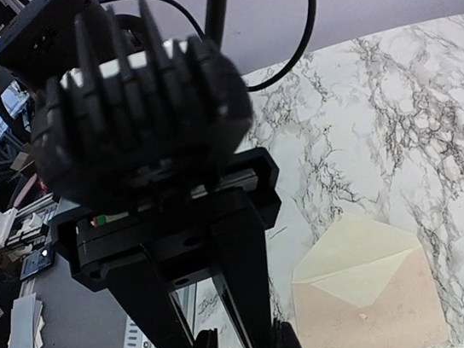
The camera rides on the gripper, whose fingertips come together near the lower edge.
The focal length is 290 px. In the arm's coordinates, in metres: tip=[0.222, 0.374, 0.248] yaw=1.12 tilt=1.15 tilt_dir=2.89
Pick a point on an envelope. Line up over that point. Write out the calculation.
Envelope: at (368, 304)
Going straight down, the gripper lands at: (246, 345)
Offset right in the picture ~ 0.055 m
Offset up in the picture ~ 0.059 m
Picture right, in the arm's axes = (cos(yaw), sin(yaw)) = (cos(1.12), sin(1.12)) = (0.436, 0.900)
Picture up, in the arm's axes = (-sin(yaw), cos(yaw)) = (-0.900, 0.436)
Move = offset right * picture right + offset up * picture up = 0.055 * (0.436, 0.900) + 0.059 * (-0.900, 0.436) = (-0.029, 0.075) m
New position = tip + move = (0.222, 0.374) + (-0.029, 0.075) = (0.193, 0.449) m
Length of the move = sqrt((-0.029)**2 + 0.075**2) = 0.080 m
Lined up already (within 0.02 m)? 0.080 >= 0.02, so no
